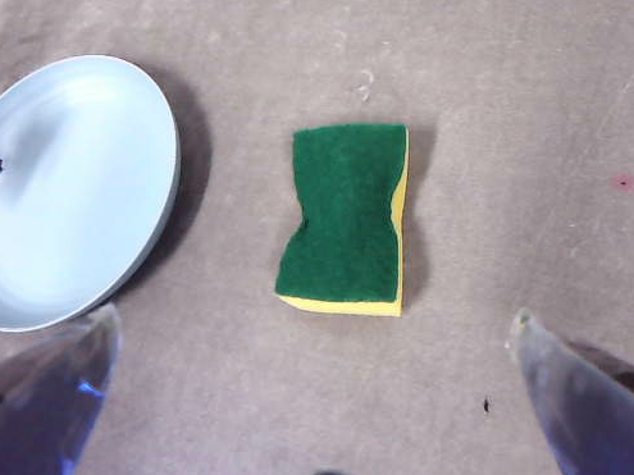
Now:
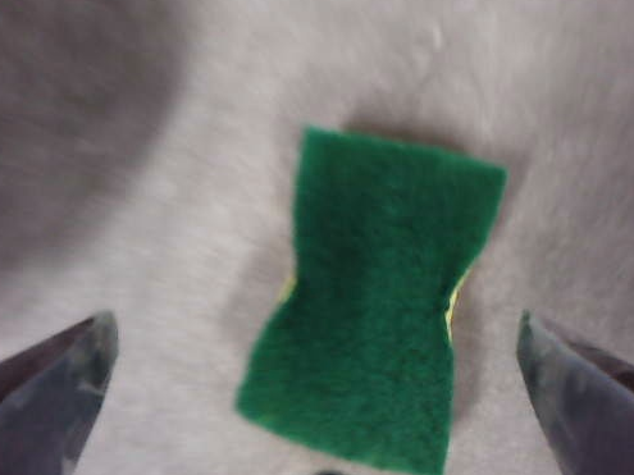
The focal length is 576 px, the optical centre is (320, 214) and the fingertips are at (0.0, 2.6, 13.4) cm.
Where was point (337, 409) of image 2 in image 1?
[330, 272]
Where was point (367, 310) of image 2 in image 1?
[340, 216]
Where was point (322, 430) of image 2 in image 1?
[323, 285]
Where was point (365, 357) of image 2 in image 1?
[342, 242]
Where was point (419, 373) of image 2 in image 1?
[374, 244]
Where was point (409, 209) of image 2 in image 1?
[353, 157]
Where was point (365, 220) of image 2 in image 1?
[330, 169]
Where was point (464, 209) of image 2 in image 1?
[385, 151]
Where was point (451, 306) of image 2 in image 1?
[393, 212]
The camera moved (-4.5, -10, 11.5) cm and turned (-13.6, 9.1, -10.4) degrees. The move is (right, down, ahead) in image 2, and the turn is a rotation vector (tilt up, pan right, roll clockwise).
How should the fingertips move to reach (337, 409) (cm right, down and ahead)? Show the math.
In image 1: (330, 272)
Lens distortion: small
With the camera's turn undone = (330, 272) rotated by (13.6, -9.1, 10.4) degrees = (240, 127)
Disparity in y = 127 − 409 = -282 px
Pixels from centre = 127 − 214 = -87 px
Depth = (focal length × move down − pixels from centre × move ahead) / disparity = (576 × (-10) − (-87) × 11.5) / (-282) = (-5760 − (-1000.5)) / (-282) = -4759.5 / (-282) = 16.9 cm
Right of the camera = (x − centre x) × depth / focal length = (337 − 320) × 16.9 / 576 = 0.5 cm
Down from the camera = (y − centre y) × depth / focal length = (409 − 214) × 16.9 / 576 = 5.7 cm
Offset = (right, down, depth) − fingertips = (0.5, 5.7, 16.9) − (0.0, 2.6, 13.4) = (0.5, 3.1, 3.5) cm
Between the fingers? no
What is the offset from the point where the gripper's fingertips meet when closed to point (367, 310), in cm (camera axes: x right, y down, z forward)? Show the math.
In image 1: (340, 216)
Lens distortion: small
With the camera's turn undone = (340, 216) rotated by (13.6, -9.1, 10.4) degrees = (260, 72)
Disparity in y = 72 − 310 = -238 px
Pixels from centre = 72 − 214 = -142 px
Depth = (focal length × move down − pixels from centre × move ahead) / disparity = (576 × (-10) − (-142) × 11.5) / (-238) = (-5760 − (-1633)) / (-238) = -4127 / (-238) = 17.3 cm
Right of the camera = (x − centre x) × depth / focal length = (367 − 320) × 17.3 / 576 = 1.4 cm
Down from the camera = (y − centre y) × depth / focal length = (310 − 214) × 17.3 / 576 = 2.9 cm
Offset = (right, down, depth) − fingertips = (1.4, 2.9, 17.3) − (0.0, 2.6, 13.4) = (1.4, 0.3, 3.9) cm
Between the fingers? no
